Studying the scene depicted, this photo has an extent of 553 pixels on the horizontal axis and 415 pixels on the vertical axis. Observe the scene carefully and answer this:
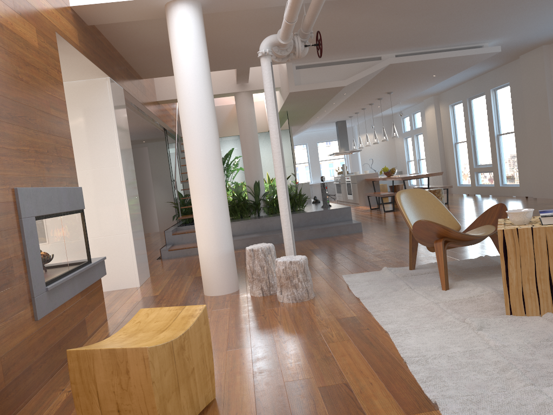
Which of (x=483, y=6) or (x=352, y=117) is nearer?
(x=483, y=6)

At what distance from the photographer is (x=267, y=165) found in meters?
12.8

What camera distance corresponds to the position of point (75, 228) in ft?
11.3

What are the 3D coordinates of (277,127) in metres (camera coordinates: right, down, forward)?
(0.01, -0.74, 4.45)

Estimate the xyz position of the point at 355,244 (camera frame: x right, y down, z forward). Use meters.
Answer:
(1.03, 0.48, 6.26)

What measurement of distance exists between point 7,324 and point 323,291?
92.7 inches

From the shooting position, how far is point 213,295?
14.2 feet

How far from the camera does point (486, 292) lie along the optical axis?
324 centimetres

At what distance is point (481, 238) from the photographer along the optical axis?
3769 millimetres

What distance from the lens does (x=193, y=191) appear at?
430 centimetres

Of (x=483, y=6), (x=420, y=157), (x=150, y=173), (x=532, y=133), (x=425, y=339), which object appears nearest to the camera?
(x=425, y=339)

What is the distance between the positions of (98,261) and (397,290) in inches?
92.4

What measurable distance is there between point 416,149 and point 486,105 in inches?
179

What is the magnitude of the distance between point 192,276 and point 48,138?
2.62m

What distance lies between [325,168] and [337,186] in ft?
8.46

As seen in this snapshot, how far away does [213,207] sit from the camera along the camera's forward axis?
4264 millimetres

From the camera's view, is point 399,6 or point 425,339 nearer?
point 425,339

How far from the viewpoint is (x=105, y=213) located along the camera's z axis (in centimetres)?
516

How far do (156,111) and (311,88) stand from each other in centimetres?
265

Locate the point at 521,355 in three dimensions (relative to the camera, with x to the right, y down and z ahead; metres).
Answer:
(1.14, 0.69, 2.24)

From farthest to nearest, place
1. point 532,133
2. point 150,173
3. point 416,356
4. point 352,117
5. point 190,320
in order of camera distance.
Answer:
point 352,117
point 150,173
point 532,133
point 416,356
point 190,320

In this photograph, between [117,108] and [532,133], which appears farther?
[532,133]

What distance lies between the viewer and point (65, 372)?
281cm
